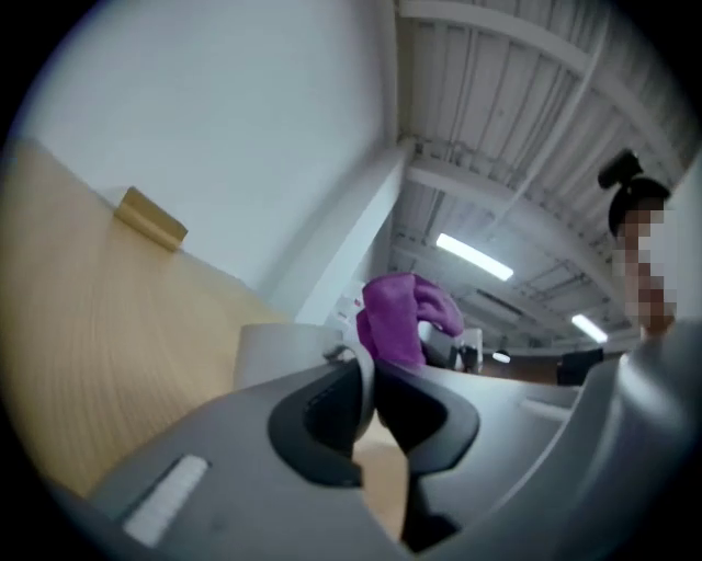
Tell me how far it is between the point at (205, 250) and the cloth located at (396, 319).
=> 0.78 meters
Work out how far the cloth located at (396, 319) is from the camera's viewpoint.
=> 0.14 meters
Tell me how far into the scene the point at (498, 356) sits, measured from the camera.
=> 3.18 meters
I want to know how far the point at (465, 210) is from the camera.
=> 1.95 meters
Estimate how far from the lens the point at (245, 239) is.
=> 0.69 meters
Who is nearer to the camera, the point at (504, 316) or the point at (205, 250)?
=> The point at (205, 250)
